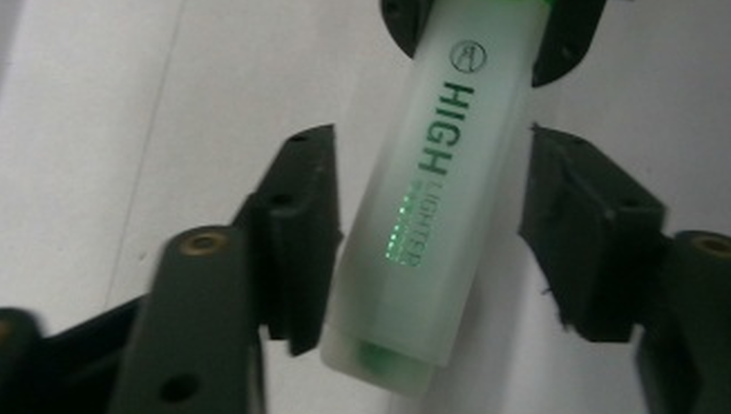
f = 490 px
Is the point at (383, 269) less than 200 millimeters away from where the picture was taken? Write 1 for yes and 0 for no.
1
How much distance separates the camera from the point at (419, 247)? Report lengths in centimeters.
About 8.9 centimeters.
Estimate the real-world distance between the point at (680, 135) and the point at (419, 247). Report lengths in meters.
It comes to 0.086 meters.
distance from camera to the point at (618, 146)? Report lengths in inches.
It's about 5.0 inches away.
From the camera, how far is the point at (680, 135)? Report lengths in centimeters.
Around 12.3 centimeters.
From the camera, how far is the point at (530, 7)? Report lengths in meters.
The depth is 0.092 meters.
